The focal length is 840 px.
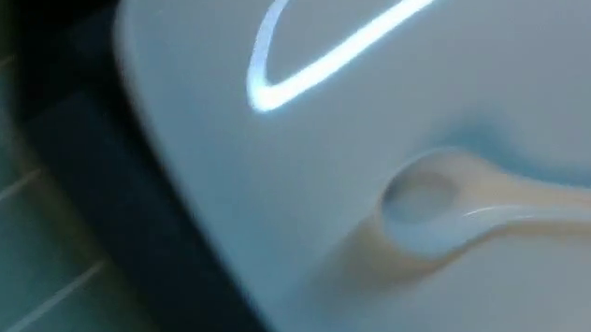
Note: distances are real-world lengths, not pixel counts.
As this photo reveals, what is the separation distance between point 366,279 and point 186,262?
0.070 metres

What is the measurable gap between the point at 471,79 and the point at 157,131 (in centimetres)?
13.6

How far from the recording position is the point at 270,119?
331mm

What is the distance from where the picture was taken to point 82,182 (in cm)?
30.1

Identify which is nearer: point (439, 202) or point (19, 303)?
point (19, 303)

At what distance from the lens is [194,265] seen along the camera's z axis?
29.0 centimetres

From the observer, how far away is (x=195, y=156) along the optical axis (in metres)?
0.313

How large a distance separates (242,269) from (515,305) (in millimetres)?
112

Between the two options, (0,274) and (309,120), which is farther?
(309,120)

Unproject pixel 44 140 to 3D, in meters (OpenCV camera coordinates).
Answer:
(-0.086, -0.008, 0.305)

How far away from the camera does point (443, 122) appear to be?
350 millimetres

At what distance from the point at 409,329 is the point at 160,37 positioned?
144mm

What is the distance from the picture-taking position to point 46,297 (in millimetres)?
292

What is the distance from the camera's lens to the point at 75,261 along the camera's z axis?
298 millimetres

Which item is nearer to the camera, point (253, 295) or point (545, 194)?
point (253, 295)

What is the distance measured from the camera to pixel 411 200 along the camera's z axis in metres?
0.334

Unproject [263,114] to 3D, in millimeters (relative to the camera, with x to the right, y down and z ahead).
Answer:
(-12, -20, 331)

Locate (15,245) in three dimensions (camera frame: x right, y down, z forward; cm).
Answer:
(-9.4, 2.7, 29.5)

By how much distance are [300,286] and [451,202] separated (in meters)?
0.075

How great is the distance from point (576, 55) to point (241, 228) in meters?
0.179

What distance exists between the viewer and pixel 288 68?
0.341 meters
